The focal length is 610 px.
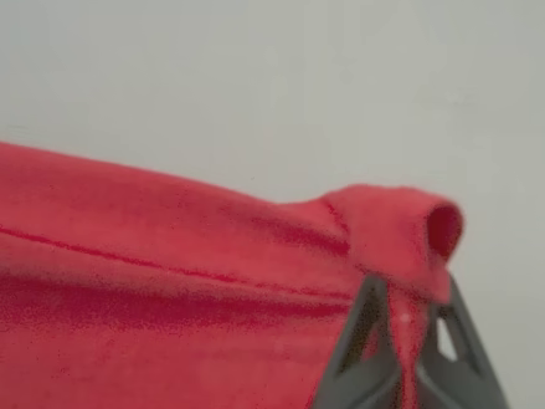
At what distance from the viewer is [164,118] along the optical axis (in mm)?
413

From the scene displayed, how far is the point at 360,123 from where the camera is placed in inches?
14.90

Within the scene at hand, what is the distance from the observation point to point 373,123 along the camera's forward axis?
14.80 inches

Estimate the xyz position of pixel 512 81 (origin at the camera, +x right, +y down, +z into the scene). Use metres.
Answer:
(0.143, -0.075, 0.352)

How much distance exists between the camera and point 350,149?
0.380 metres

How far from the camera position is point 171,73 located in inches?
16.15

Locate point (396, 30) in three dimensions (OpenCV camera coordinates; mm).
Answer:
(75, -106, 372)

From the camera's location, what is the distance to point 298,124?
0.390 meters

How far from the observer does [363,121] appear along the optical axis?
378 mm

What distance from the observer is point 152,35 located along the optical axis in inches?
16.24

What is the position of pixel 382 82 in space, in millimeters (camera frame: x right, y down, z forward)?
(68, -75, 375)

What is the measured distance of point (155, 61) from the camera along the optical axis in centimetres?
41.3
